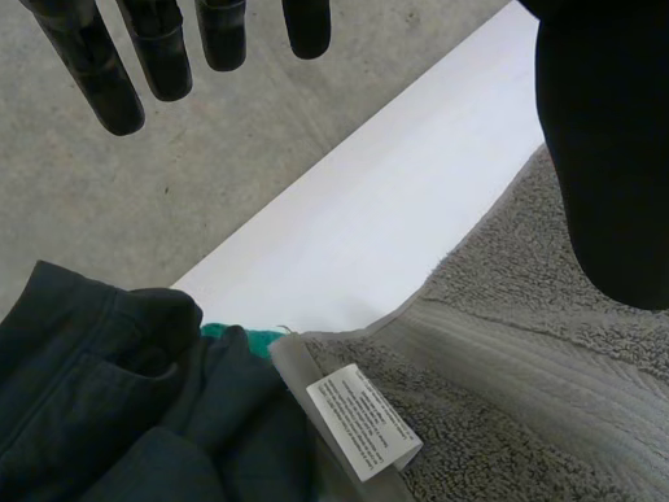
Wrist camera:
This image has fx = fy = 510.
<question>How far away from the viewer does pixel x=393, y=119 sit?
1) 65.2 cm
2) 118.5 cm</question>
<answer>1</answer>
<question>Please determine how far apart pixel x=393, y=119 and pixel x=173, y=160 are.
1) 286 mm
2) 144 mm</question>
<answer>1</answer>
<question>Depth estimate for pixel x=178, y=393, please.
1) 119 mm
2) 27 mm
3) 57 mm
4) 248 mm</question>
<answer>4</answer>
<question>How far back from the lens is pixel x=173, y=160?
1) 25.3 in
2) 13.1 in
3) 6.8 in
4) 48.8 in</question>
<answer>1</answer>
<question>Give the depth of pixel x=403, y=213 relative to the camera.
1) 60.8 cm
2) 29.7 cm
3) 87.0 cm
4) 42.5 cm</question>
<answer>4</answer>
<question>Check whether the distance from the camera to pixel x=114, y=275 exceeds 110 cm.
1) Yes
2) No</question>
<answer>2</answer>
